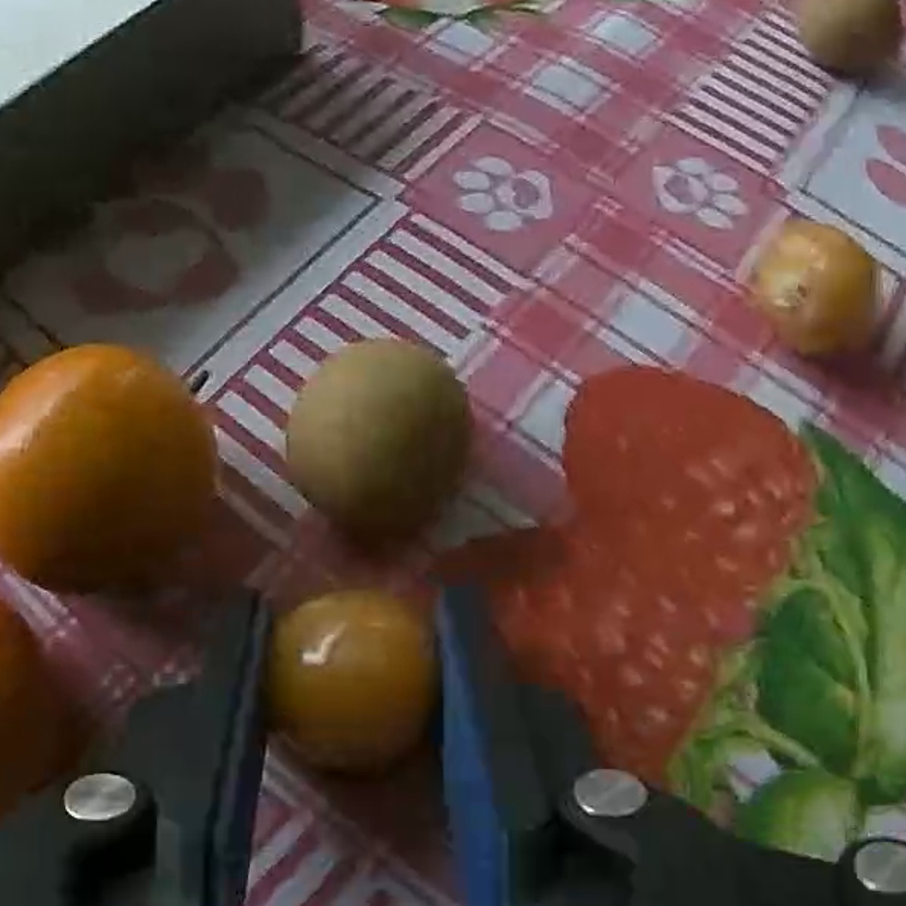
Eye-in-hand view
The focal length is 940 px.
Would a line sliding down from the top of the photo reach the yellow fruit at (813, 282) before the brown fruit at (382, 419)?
yes
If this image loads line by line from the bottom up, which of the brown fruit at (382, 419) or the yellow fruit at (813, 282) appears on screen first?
the brown fruit
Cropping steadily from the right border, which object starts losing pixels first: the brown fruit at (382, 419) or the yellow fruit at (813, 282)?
the yellow fruit
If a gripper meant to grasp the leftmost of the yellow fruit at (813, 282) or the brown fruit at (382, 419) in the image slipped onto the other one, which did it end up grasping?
the yellow fruit
